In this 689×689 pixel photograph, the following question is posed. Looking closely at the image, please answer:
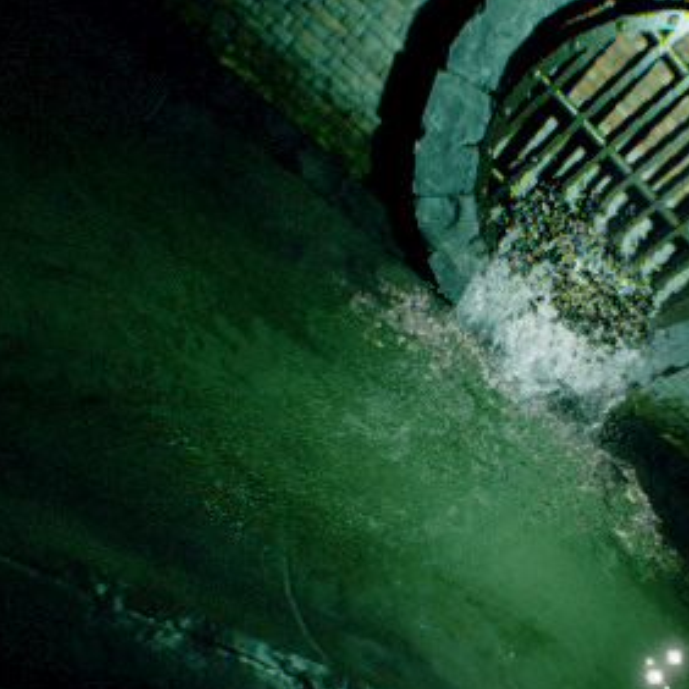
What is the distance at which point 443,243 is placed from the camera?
19.7ft

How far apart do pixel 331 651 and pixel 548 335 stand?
4358mm

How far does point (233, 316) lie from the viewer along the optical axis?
4.75m

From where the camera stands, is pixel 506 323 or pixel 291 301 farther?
pixel 506 323

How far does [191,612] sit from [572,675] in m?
2.58

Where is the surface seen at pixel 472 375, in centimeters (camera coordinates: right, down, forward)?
(102, 25, 615)

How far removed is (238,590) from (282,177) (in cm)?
375

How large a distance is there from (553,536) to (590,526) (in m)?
0.54

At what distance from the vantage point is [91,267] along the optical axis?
4.14 metres

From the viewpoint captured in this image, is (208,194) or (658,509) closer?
(208,194)

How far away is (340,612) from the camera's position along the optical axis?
9.81 ft

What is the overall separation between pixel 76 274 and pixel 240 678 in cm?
246

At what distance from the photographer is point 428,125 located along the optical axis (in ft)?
18.4

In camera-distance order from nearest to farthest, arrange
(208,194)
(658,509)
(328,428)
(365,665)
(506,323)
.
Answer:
(365,665) → (328,428) → (208,194) → (506,323) → (658,509)

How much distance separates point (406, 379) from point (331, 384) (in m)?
0.72

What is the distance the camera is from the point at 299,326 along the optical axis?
5.02m

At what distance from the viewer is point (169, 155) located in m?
5.31

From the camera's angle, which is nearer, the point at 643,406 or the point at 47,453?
the point at 47,453

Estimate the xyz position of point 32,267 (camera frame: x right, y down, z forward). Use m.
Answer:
(-1.33, -0.31, 3.82)

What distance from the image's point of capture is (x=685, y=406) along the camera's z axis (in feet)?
23.2

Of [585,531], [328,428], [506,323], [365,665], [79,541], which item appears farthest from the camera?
[506,323]

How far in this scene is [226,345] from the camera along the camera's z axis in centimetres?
443

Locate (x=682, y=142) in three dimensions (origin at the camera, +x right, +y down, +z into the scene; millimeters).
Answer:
(2406, -1443, 5404)
